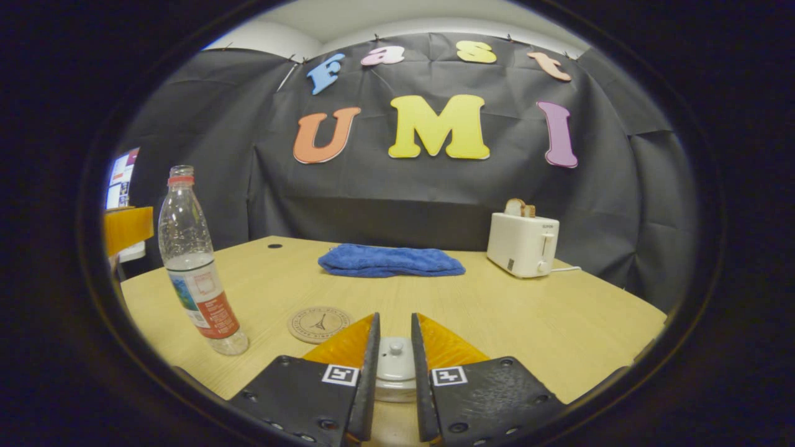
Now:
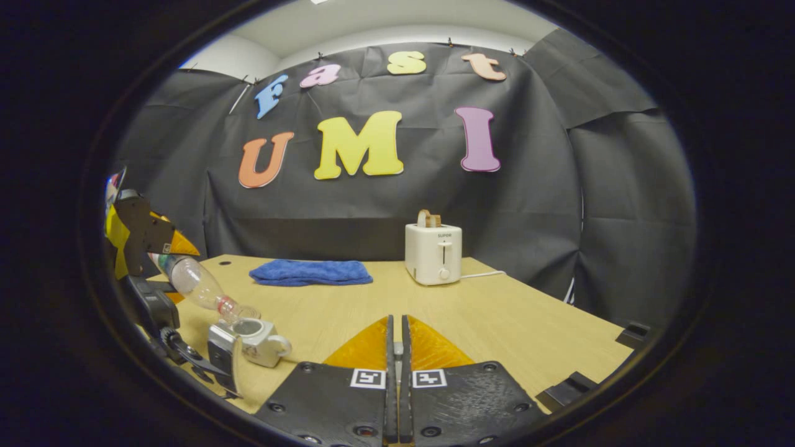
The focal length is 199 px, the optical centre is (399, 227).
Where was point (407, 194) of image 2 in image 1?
[493, 181]
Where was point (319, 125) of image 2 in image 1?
[392, 102]
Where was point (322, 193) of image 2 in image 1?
[396, 173]
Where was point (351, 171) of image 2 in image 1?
[433, 152]
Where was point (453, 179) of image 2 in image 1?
[537, 171]
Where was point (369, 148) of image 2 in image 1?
[452, 130]
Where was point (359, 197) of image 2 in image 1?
[441, 180]
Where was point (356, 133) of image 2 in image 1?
[437, 113]
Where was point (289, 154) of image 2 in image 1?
[356, 130]
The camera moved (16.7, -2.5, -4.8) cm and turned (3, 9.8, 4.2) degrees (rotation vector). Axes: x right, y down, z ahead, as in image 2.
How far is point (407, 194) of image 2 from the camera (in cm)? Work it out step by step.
Same point in image 1: (493, 181)
Lens distortion: too large to triangulate
Estimated depth ≈ 70.8 cm
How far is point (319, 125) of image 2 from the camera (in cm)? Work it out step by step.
Same point in image 1: (392, 102)
Lens distortion: too large to triangulate
Estimated depth ≈ 73.2 cm
